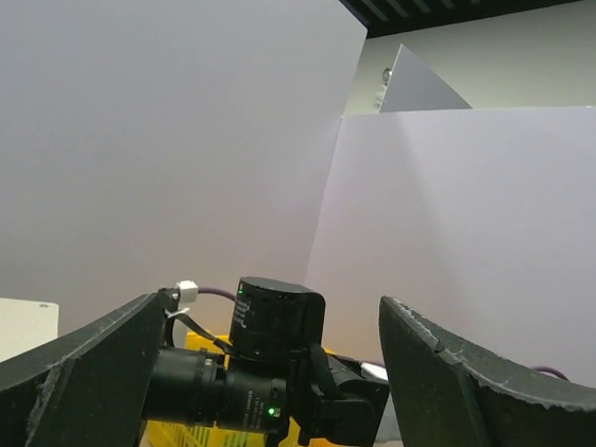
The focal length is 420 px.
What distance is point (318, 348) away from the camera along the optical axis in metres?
0.333

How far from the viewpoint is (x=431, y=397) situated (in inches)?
3.66

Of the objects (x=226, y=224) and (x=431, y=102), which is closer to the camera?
(x=226, y=224)

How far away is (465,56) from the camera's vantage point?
2.666 m

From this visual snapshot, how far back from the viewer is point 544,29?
237.1 centimetres

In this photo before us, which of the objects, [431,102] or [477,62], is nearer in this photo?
[431,102]

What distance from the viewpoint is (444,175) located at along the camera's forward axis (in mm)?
1028

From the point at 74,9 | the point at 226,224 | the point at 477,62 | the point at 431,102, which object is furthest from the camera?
the point at 477,62

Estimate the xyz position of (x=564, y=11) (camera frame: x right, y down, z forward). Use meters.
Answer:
(1.471, -1.171, 2.319)

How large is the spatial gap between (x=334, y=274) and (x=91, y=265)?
65.4 centimetres

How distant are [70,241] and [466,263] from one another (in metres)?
0.844

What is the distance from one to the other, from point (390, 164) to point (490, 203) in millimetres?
294

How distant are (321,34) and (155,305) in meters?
1.182

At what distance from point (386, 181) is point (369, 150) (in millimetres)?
115

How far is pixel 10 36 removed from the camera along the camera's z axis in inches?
26.37

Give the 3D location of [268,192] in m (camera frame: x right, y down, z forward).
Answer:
(-0.081, -0.082, 1.121)

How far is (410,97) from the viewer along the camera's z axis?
1436mm

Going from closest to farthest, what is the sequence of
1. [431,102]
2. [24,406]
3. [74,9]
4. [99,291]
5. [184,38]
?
[24,406], [74,9], [99,291], [184,38], [431,102]

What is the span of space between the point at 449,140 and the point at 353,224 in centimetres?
34.1

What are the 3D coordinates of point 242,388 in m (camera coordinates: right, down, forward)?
(-0.042, 0.124, 0.307)

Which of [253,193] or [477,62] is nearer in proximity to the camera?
[253,193]

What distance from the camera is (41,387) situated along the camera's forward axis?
7.3cm

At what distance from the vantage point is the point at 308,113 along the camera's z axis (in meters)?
1.184
